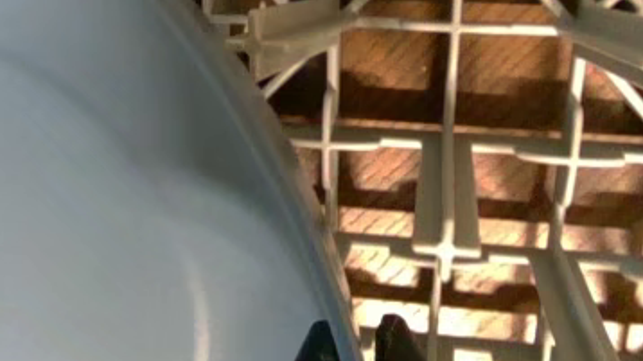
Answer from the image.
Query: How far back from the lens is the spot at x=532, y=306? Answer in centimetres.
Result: 20.8 centimetres
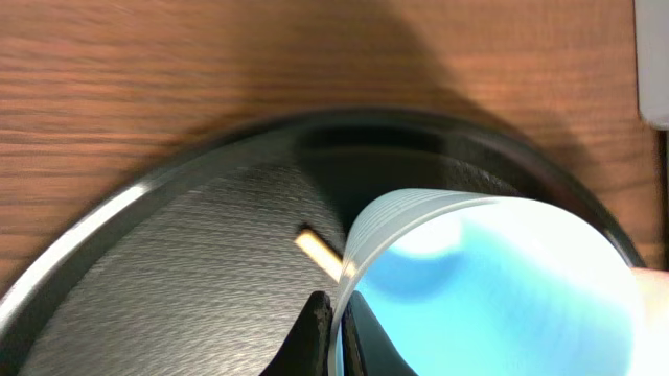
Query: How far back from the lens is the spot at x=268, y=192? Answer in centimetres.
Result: 15.8 centimetres
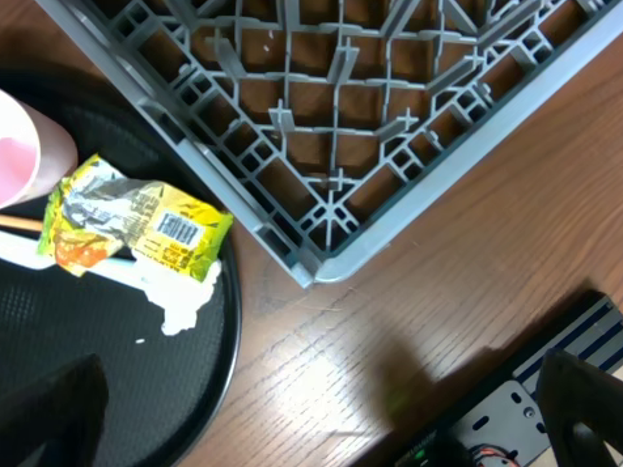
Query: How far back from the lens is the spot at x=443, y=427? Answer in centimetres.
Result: 34.7 centimetres
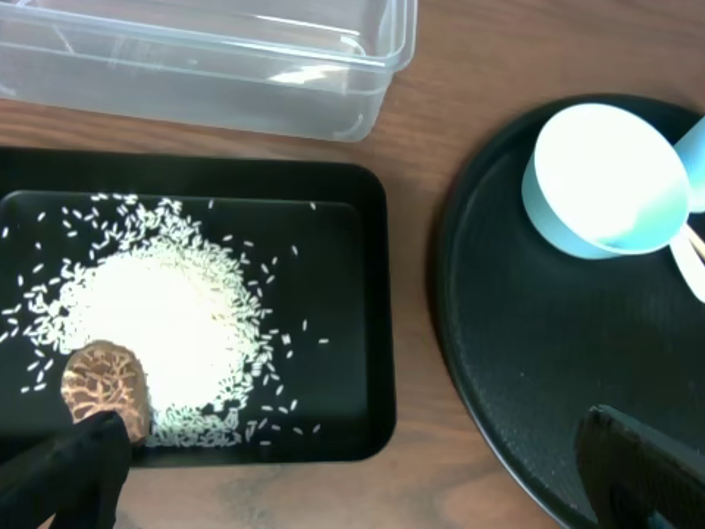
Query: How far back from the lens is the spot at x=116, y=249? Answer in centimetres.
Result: 31.7 centimetres
